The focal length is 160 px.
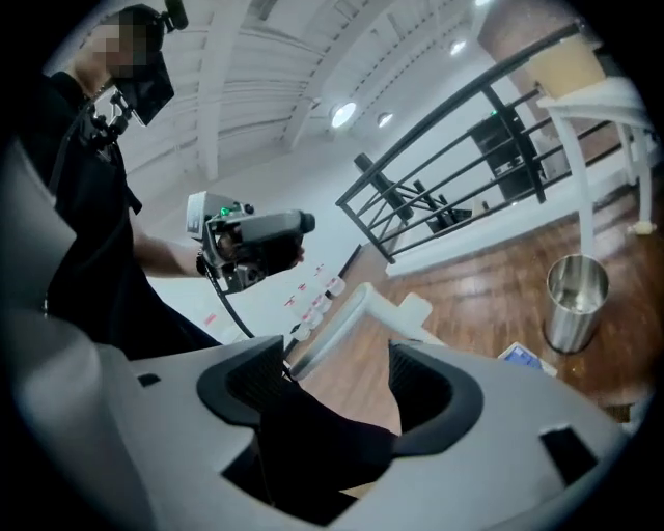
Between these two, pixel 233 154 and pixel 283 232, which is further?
pixel 233 154

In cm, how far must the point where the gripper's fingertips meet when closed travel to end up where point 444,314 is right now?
104.4

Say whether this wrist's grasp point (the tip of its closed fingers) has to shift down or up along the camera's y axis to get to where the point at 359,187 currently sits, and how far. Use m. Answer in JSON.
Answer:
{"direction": "up", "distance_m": 0.685}

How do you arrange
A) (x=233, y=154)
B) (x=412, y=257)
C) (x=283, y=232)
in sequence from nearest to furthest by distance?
(x=283, y=232), (x=412, y=257), (x=233, y=154)

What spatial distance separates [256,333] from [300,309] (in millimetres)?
685

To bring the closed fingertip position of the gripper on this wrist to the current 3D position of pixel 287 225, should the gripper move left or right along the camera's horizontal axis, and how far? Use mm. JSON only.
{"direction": "left", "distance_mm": 42}

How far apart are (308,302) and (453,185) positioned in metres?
5.389

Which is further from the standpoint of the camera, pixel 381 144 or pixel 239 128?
pixel 381 144

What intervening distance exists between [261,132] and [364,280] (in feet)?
10.483

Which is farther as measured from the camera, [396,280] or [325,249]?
[325,249]

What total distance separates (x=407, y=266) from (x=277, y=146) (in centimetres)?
349.0

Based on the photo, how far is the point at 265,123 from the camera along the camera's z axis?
2.150 m

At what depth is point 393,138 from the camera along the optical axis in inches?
167.54

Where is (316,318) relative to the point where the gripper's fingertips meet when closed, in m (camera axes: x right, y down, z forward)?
(-0.210, 0.757, 2.000)

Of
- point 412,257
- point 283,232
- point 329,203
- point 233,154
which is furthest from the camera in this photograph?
point 329,203

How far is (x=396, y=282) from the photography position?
1.493 meters

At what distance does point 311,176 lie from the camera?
3151 millimetres

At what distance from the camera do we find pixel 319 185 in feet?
10.493

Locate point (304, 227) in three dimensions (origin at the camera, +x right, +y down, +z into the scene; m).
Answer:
(-0.032, -0.038, 0.173)

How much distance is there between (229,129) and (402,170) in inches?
208.74

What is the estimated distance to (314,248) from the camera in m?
2.733

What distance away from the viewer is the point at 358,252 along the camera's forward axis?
3265mm

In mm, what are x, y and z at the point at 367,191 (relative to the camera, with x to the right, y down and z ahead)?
(985, -1950, 4110)

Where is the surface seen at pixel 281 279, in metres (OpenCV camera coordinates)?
(-0.764, 0.278, 2.282)

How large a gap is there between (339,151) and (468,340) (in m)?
4.952

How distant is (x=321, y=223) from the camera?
295.1cm

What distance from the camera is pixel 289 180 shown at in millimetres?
2819
